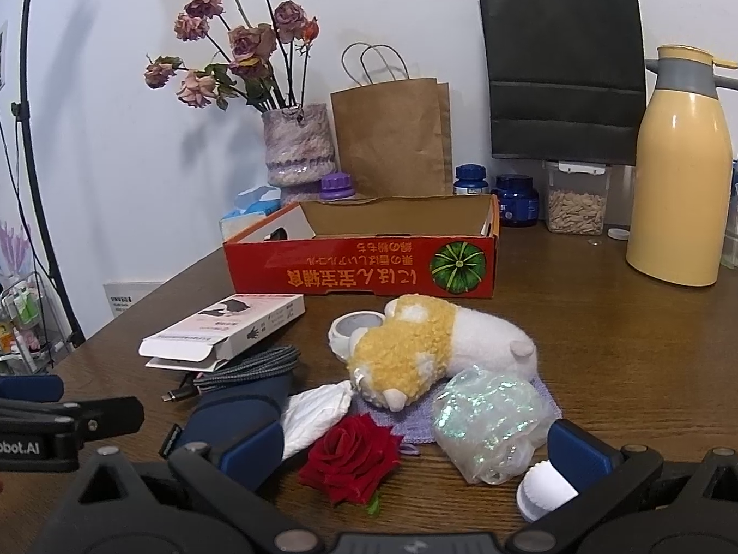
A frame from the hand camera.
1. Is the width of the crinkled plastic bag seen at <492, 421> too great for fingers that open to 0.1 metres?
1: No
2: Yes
1: No
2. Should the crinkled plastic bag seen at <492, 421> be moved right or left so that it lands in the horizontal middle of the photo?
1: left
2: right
1: left
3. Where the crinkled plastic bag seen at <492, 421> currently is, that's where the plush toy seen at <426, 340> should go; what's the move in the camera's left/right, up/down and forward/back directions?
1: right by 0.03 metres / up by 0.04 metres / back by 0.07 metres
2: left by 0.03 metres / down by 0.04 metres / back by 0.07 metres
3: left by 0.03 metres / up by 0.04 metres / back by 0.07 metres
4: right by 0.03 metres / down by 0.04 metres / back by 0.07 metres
4: right by 0.03 metres / down by 0.04 metres / back by 0.07 metres
